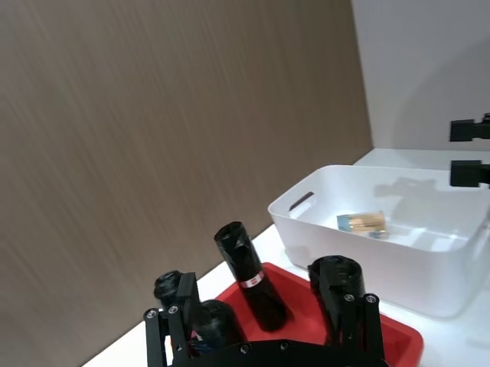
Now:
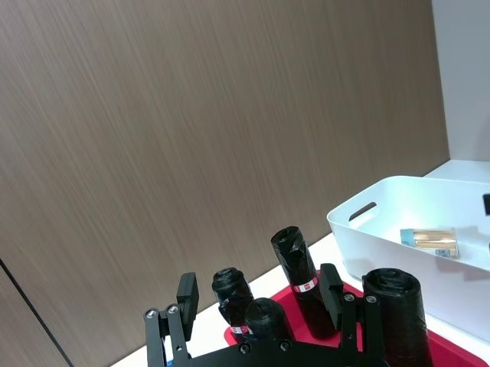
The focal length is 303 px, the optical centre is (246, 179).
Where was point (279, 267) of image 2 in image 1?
[224, 264]
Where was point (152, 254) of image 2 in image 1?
[83, 265]
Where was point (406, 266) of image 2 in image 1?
[345, 250]
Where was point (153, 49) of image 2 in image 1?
[69, 34]
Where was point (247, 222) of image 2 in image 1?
[188, 220]
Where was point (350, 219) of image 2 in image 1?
[290, 210]
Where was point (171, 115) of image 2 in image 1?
[95, 110]
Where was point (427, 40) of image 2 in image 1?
[350, 37]
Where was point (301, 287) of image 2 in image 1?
[247, 283]
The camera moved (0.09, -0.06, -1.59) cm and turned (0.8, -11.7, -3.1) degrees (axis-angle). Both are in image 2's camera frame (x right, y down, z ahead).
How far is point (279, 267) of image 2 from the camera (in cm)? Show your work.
Same point in image 1: (224, 264)
Lens distortion: small
Corrected for the turn = (224, 264) rotated by (-0.8, 11.7, 3.1) degrees = (281, 269)
Parallax in x = 281 - 279 = 2 px, too small to triangulate
Depth by eye ≈ 63.0 cm
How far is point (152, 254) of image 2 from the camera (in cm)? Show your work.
Same point in image 1: (83, 265)
Lens distortion: small
Corrected for the turn = (83, 265) rotated by (-0.8, 11.7, 3.1) degrees = (151, 256)
Parallax in y = 256 - 254 = 2 px, too small to triangulate
Depth by eye ≈ 51.6 cm
